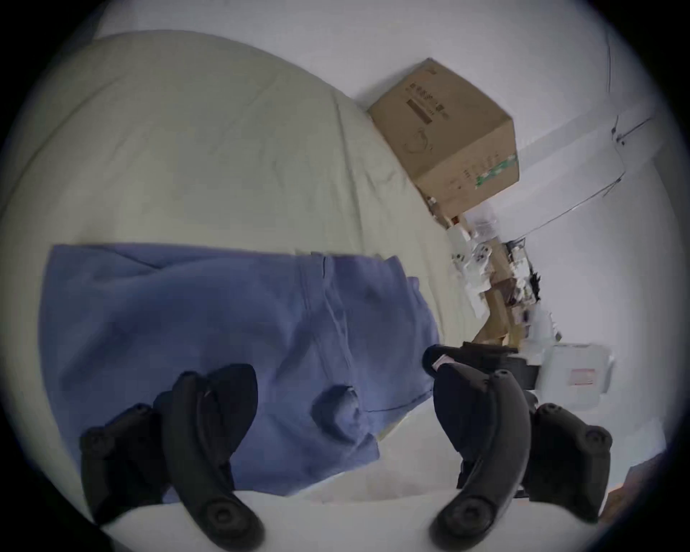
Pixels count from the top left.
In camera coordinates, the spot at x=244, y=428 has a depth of 7 cm.
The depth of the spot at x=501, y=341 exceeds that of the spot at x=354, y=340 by 77 cm.
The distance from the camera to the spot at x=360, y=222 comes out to 31 cm.
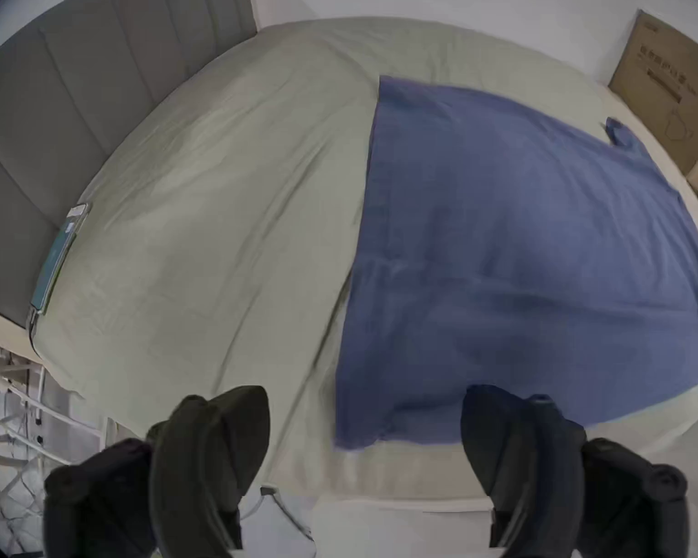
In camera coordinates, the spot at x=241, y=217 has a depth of 21 cm.
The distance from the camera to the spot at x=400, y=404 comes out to 14 cm.
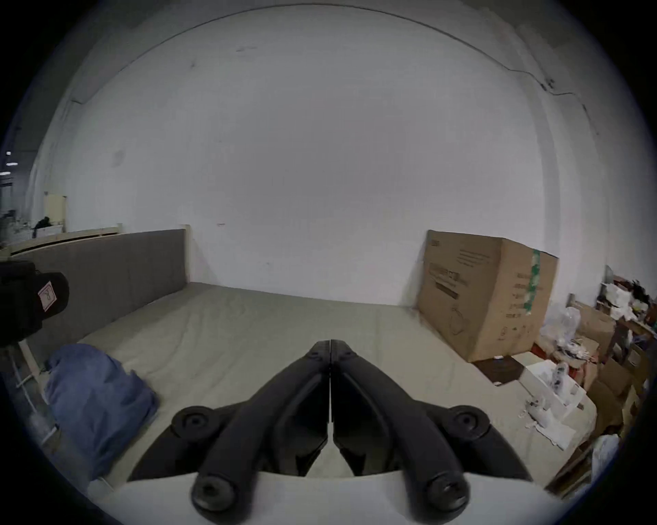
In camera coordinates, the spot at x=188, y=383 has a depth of 37 cm.
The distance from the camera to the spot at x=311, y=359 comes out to 9 cm.
